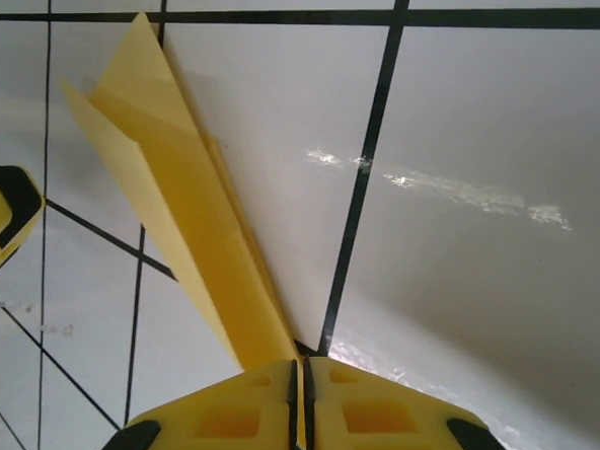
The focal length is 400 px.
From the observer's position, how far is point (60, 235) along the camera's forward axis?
22.6cm

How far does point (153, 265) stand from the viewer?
175 mm

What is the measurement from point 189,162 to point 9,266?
216mm

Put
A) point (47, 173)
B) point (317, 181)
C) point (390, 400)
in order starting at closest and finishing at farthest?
point (390, 400)
point (317, 181)
point (47, 173)

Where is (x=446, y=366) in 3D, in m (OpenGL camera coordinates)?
(0.038, -0.037, -0.103)

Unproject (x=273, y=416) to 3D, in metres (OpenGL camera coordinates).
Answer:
(-0.004, -0.031, -0.065)

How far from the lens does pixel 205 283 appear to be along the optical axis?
142 mm

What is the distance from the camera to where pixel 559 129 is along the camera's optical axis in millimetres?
85

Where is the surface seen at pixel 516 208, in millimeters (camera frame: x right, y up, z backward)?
(49, 4, -91)

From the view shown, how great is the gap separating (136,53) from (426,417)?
0.169 metres

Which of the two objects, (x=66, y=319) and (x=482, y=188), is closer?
(x=482, y=188)

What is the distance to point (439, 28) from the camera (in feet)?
0.319

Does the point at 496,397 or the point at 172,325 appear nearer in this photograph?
the point at 496,397

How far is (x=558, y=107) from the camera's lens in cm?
8.5

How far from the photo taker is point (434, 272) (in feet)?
0.338

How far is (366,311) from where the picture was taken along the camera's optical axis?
11.5cm

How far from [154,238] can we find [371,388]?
126mm

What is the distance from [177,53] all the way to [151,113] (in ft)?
0.086

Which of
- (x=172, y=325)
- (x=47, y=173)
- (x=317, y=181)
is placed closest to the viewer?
(x=317, y=181)

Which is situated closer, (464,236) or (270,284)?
(464,236)

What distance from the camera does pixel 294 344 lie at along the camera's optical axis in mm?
132

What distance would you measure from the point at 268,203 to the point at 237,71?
0.046 m
